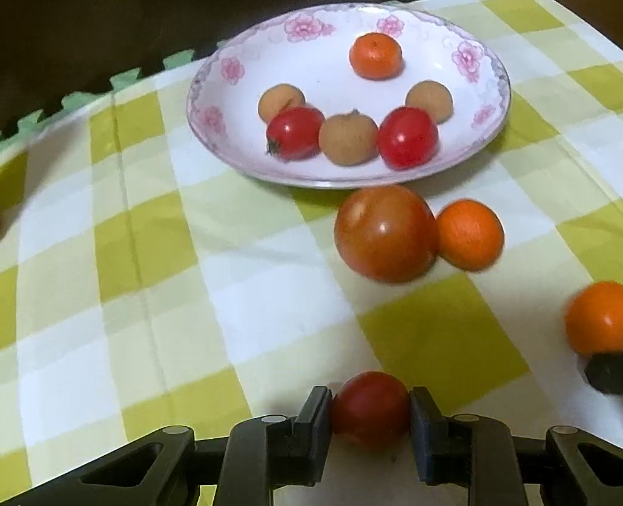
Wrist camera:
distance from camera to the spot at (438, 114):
24.0 cm.
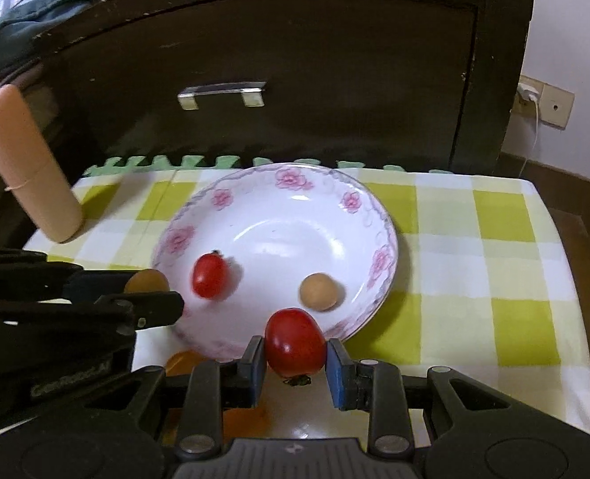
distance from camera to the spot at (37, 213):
27.8 cm.
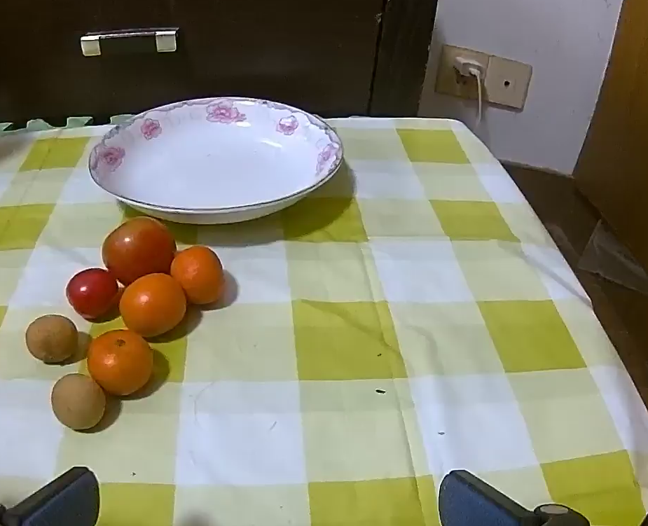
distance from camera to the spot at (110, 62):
45.3 cm.
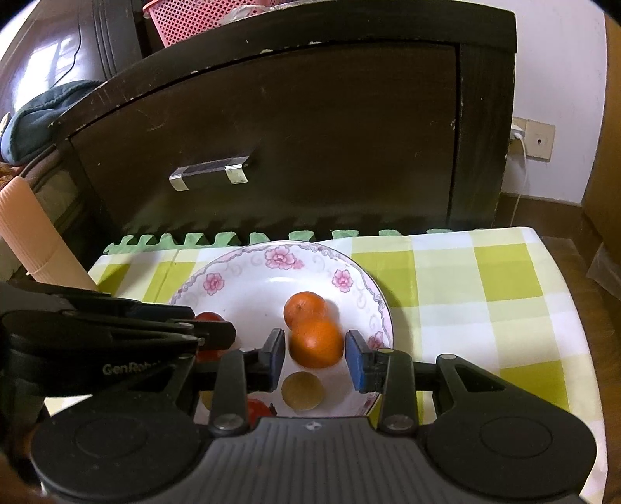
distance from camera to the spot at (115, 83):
20.0 cm.
